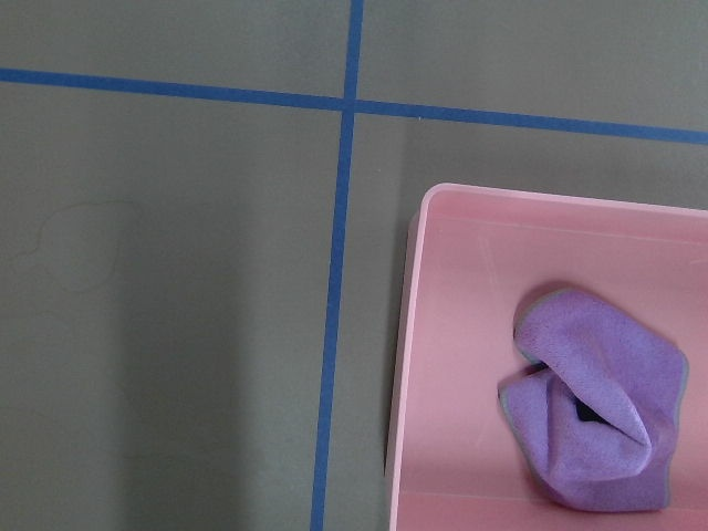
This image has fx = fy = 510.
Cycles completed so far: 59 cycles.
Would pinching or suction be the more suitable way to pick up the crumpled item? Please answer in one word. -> Pinching
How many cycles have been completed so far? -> So far, 59 cycles have been completed.
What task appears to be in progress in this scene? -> Handling a cloth in a bin
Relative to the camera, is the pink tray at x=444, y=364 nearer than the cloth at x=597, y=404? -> no
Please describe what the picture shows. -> A crumpled purple cloth with a grey edge lies in an open pink container on a grey surface marked with crossing blue lines.
